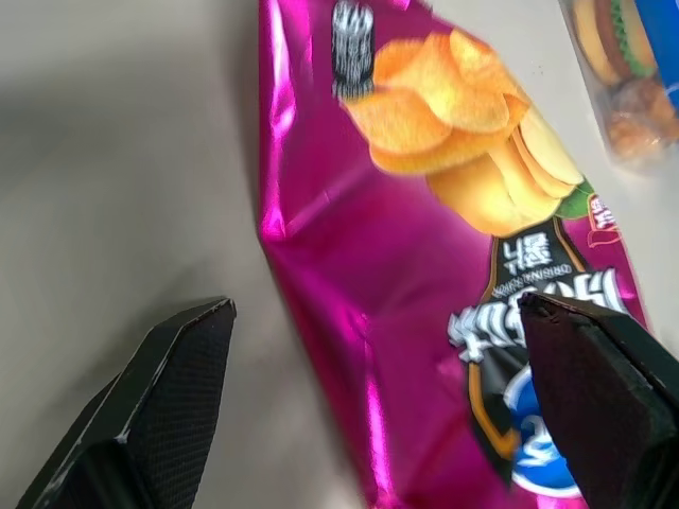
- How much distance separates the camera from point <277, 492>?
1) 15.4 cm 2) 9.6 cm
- 2) 9.6 cm
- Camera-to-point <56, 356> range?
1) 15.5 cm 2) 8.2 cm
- 2) 8.2 cm
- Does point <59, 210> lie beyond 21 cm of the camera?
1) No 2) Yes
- 1) No
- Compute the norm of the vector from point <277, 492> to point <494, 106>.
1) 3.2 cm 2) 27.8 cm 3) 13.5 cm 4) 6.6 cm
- 3) 13.5 cm
